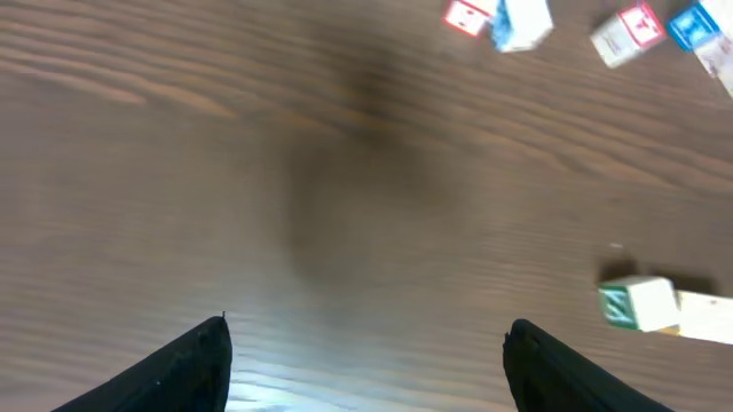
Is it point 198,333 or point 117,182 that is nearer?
point 198,333

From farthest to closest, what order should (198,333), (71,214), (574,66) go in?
(574,66) → (71,214) → (198,333)

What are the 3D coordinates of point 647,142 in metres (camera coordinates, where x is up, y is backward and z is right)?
(0.053, -0.303, 0.229)

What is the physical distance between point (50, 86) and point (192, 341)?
0.891ft

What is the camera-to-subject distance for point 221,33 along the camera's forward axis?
0.893 ft

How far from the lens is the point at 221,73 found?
10.50 inches

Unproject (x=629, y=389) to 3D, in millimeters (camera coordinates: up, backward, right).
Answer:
(-30, -60, 43)

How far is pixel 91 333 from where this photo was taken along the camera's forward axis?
8.92 inches

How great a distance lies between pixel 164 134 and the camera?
0.832 feet

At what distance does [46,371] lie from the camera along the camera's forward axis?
220 mm

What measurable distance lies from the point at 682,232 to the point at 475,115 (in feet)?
0.622

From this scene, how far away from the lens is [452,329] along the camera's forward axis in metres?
0.256

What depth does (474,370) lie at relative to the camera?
0.830 ft

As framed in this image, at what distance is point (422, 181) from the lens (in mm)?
271

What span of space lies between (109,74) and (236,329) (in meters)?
0.196

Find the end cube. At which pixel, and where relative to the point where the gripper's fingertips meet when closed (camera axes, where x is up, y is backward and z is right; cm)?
(638, 303), offset (-3.1, -14.9, 18.0)

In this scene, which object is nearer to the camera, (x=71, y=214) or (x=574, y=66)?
(x=71, y=214)

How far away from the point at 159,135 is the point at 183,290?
0.349 ft
